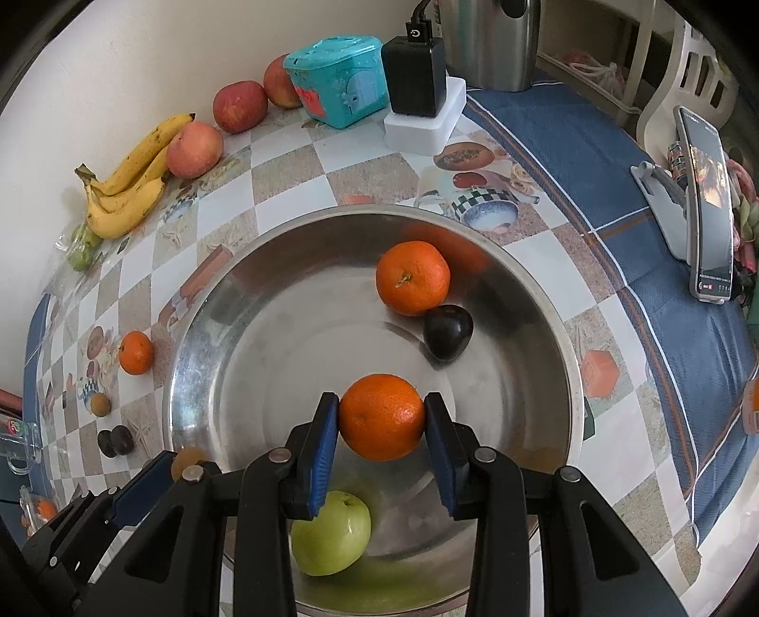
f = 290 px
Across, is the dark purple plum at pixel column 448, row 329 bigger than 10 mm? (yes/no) Yes.
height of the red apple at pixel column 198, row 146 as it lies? Roughly 57 mm.
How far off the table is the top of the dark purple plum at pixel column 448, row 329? Roughly 24 mm.
